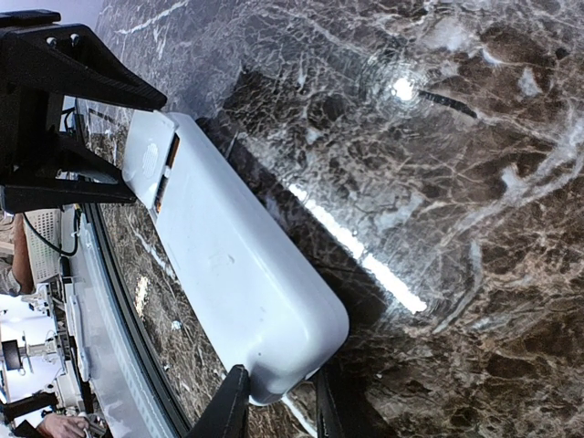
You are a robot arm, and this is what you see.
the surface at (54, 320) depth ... 262.0 centimeters
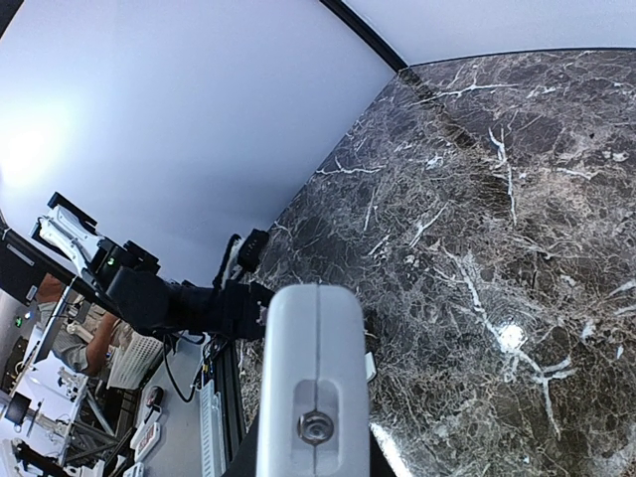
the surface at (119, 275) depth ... 31.4 centimeters
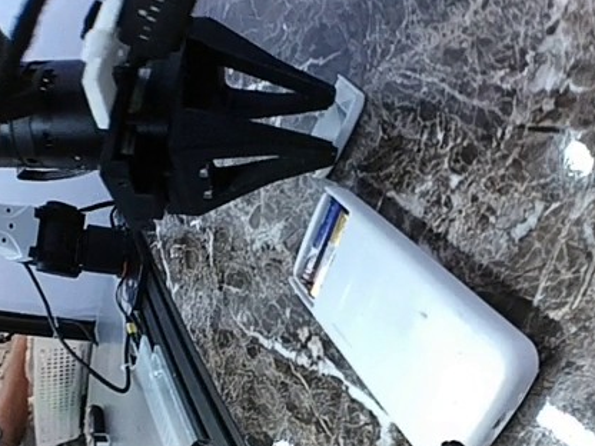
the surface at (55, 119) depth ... 20.5 centimeters
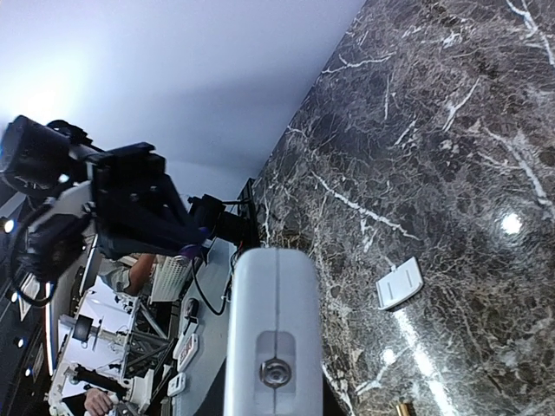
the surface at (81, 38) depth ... 57.1 centimeters
